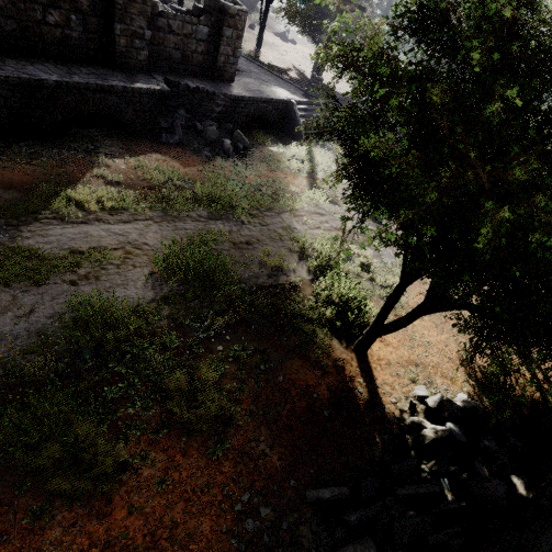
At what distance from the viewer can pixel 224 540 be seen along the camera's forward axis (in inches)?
175

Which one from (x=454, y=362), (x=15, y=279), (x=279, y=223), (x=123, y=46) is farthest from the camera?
(x=123, y=46)

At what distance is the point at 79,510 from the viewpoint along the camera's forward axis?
4.28 m

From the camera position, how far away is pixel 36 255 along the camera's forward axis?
7.17 meters

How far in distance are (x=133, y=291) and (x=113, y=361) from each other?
1753 mm

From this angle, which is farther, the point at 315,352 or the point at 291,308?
the point at 291,308

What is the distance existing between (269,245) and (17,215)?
231 inches

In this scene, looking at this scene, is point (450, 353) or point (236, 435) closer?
point (236, 435)

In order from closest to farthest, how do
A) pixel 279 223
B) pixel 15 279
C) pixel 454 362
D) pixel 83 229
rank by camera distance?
pixel 15 279 < pixel 83 229 < pixel 454 362 < pixel 279 223

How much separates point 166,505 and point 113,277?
4488 mm

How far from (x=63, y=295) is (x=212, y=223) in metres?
4.63

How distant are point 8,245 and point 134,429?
4.52 m

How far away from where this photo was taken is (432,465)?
6.09 meters

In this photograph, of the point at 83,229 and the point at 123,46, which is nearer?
the point at 83,229

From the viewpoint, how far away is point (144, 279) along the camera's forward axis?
7584mm

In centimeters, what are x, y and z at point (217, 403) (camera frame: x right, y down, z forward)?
(-93, 210, 569)

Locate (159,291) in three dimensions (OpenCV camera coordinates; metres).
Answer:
(-2.37, 0.35, 7.45)

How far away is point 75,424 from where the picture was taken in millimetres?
5026

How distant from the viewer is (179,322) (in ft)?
23.3

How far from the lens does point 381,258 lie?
40.2ft

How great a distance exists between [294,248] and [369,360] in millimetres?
4222

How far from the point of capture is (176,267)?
8011 millimetres

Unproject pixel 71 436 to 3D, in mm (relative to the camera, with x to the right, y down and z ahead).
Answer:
(-2781, 2223, 4892)
